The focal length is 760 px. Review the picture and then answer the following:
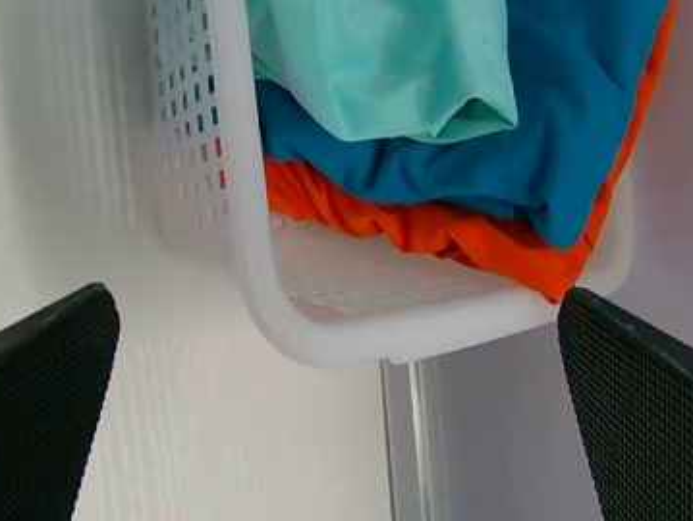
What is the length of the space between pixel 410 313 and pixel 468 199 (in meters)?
0.076

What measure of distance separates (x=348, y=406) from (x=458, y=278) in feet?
0.330

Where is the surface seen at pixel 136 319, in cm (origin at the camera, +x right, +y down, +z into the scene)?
(-8.4, 2.3, 30.4)

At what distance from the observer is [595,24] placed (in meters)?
0.321

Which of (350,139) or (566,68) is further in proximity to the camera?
(566,68)

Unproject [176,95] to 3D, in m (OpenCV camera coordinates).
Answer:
(-0.062, -0.060, 0.271)

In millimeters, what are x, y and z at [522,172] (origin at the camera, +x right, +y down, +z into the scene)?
(71, -36, 306)

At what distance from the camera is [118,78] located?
30.3 centimetres

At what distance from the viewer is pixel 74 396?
0.130 meters

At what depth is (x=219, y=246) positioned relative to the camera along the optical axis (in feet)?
0.744

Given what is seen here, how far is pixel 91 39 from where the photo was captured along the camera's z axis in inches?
11.60

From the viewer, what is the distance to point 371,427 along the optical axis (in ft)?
1.291

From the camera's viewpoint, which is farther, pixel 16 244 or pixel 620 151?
pixel 620 151

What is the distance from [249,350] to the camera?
13.46 inches

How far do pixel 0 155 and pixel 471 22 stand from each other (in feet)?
0.609

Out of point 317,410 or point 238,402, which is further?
point 317,410

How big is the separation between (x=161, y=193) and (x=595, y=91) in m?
0.181

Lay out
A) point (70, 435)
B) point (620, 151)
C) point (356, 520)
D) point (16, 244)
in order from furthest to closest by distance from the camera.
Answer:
1. point (356, 520)
2. point (620, 151)
3. point (16, 244)
4. point (70, 435)

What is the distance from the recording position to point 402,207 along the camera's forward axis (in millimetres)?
335

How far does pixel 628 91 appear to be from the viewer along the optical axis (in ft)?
1.039

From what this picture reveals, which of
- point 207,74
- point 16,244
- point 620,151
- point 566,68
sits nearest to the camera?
point 207,74

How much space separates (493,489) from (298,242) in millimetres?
227

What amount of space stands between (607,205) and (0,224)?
25.1cm
